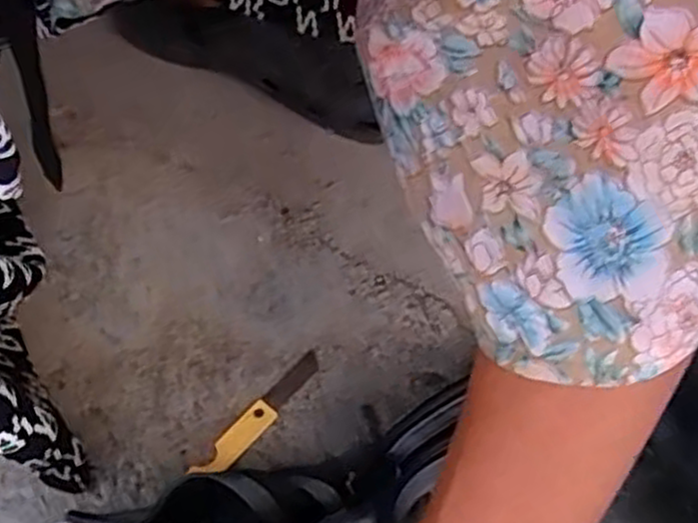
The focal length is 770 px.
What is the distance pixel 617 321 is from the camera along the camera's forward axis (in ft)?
0.753

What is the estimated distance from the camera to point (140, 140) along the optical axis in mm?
590

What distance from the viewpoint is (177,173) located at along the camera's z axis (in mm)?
580

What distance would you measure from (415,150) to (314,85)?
1.037 ft

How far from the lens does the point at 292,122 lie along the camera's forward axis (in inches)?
24.23

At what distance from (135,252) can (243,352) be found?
0.358ft

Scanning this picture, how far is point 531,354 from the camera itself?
9.61 inches

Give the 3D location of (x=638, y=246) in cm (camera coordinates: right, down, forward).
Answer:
(8.5, -0.5, 22.7)

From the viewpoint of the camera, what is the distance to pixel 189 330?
20.31 inches

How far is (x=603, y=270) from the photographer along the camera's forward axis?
0.232 m

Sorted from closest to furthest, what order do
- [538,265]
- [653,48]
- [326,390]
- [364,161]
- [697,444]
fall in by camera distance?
[653,48] → [538,265] → [697,444] → [326,390] → [364,161]

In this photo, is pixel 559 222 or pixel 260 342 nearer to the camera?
pixel 559 222

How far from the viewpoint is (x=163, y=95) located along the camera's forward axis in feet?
2.005

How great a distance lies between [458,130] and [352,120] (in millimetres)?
329

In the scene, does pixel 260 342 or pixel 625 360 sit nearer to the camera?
pixel 625 360

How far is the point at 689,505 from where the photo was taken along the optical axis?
1.352 feet

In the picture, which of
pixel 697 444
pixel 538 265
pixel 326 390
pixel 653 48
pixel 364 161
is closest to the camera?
pixel 653 48

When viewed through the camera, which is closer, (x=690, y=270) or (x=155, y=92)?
(x=690, y=270)

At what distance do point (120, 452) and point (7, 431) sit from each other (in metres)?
0.154

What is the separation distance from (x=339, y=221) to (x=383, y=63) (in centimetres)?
30.0

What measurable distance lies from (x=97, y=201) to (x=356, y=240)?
19.0 centimetres

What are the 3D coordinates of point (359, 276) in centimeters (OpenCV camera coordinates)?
(0.8, 1.1, 54.2)

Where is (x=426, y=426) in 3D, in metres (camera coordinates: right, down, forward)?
(0.044, 0.094, 0.437)
